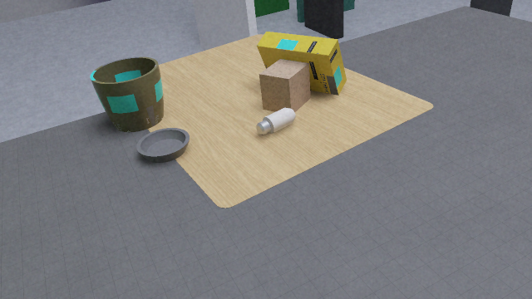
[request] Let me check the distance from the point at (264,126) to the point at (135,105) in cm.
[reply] 17 centimeters
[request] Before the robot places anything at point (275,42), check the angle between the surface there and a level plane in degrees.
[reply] 23°
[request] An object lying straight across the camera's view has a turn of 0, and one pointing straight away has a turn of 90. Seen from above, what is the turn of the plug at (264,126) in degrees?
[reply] 39°
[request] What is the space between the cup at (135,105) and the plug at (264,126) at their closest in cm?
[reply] 14 centimeters
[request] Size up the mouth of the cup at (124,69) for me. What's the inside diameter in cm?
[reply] 8 centimeters
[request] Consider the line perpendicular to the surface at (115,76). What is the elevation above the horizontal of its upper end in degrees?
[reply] 4°
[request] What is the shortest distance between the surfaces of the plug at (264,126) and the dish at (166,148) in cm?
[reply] 8 centimeters
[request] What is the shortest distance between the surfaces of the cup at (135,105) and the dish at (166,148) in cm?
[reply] 3 centimeters
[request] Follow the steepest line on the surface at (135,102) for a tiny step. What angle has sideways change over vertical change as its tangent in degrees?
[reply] 6°
